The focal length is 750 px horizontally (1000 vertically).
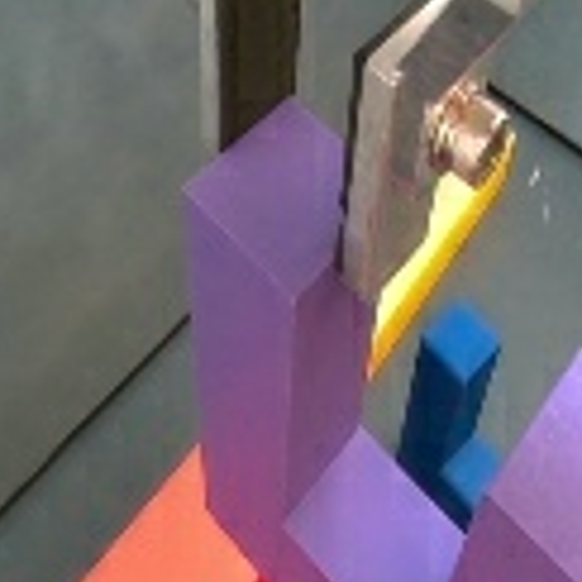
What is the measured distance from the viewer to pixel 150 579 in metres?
0.37

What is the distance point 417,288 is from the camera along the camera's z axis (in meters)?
0.51

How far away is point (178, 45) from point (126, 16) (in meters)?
0.04

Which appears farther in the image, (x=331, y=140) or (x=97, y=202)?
(x=97, y=202)

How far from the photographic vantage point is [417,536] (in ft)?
0.66

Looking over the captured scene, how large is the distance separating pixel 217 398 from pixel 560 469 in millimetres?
91

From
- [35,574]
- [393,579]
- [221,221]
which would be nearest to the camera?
[221,221]

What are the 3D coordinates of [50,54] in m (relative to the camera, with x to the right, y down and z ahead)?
(-0.148, -0.108, 0.456)

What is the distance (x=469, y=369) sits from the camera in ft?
1.25

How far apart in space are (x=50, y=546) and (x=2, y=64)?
0.706 ft

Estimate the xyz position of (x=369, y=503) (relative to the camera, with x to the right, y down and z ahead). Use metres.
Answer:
(0.022, 0.044, 0.205)

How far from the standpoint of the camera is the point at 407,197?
13.8 centimetres

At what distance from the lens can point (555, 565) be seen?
0.12 metres

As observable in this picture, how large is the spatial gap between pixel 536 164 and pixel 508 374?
164mm

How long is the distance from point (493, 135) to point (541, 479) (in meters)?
0.05

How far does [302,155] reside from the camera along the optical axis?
167 mm

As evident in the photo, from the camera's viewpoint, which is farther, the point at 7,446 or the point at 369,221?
the point at 7,446

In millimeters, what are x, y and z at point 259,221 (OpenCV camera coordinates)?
(-7, -11, 156)

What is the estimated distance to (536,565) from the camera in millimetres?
127

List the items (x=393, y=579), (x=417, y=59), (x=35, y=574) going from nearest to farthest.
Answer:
(x=417, y=59)
(x=393, y=579)
(x=35, y=574)

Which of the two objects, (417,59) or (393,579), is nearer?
(417,59)

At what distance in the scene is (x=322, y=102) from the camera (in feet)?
1.91

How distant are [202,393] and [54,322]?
282 millimetres
